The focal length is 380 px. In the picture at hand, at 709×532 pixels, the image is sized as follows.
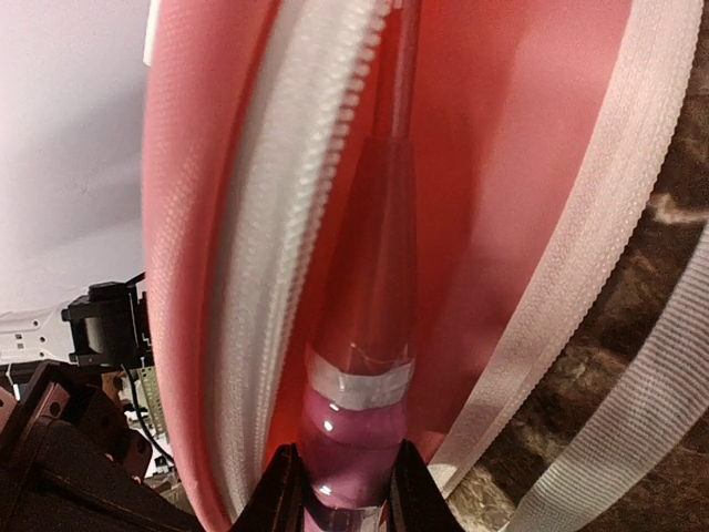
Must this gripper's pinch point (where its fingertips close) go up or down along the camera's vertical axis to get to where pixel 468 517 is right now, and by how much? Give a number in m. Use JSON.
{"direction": "down", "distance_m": 0.027}

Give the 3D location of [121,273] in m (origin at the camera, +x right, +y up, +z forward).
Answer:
(-0.378, -0.011, 0.569)

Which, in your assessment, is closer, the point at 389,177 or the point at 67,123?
the point at 389,177

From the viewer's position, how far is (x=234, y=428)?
0.219 feet

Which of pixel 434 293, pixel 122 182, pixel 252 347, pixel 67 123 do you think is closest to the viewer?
pixel 252 347

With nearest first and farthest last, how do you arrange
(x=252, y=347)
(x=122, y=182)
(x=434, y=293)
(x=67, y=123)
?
(x=252, y=347) < (x=434, y=293) < (x=67, y=123) < (x=122, y=182)

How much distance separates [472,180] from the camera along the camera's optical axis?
0.073 metres

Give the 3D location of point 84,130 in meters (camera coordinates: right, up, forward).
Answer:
(-0.371, 0.195, 0.432)

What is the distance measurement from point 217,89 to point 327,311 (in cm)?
4.5

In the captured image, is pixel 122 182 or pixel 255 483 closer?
pixel 255 483

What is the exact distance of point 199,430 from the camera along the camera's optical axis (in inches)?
2.55

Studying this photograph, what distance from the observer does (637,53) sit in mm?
44

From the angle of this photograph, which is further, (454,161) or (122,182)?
(122,182)

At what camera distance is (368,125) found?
6.6 centimetres

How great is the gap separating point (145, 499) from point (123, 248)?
56.0cm

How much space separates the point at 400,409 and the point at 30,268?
65.8cm

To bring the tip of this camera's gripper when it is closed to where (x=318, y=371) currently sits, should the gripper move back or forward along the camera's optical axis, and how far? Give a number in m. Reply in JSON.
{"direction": "back", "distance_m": 0.020}

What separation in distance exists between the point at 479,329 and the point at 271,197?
2.16 inches

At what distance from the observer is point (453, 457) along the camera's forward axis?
9.4cm

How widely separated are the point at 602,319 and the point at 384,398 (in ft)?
0.155

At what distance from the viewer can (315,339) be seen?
0.076 metres

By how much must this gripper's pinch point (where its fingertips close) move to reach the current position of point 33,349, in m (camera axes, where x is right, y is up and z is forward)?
(-0.321, -0.034, 0.201)

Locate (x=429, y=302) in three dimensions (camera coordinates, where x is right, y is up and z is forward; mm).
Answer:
(19, -8, 85)

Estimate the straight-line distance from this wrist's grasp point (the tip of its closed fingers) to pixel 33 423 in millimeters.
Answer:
112

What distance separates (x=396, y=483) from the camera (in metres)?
0.070

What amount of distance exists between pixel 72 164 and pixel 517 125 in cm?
58.7

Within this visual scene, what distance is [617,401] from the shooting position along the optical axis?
0.199 ft
